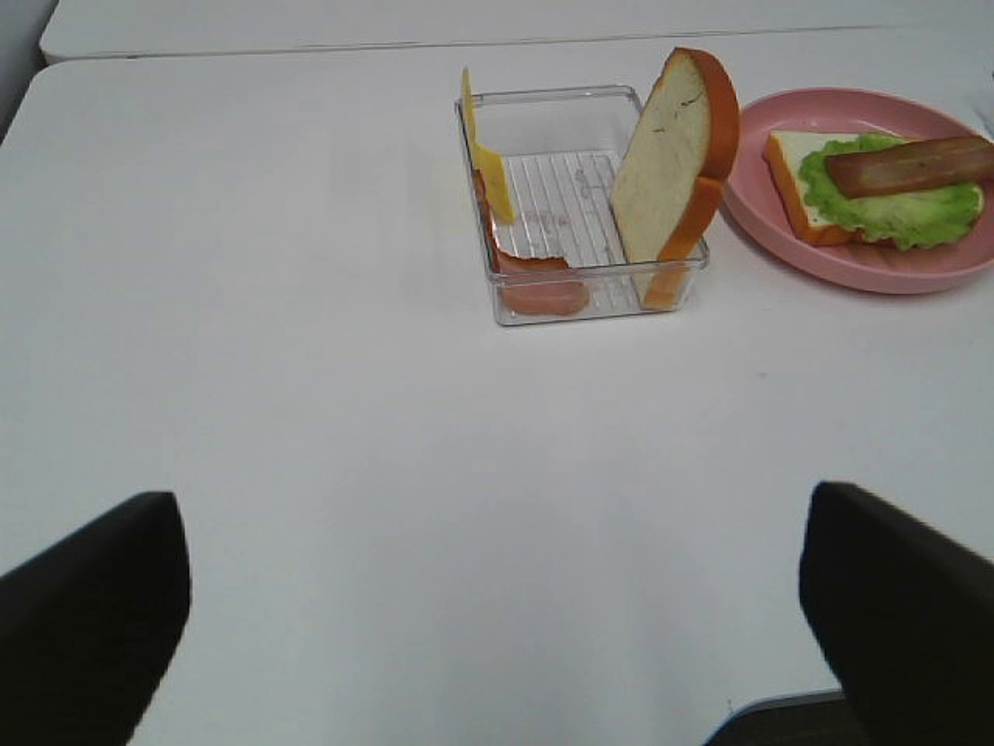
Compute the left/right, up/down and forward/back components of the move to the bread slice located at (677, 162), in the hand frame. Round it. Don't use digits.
Right: eleven centimetres, up: one centimetre, forward: thirty-five centimetres
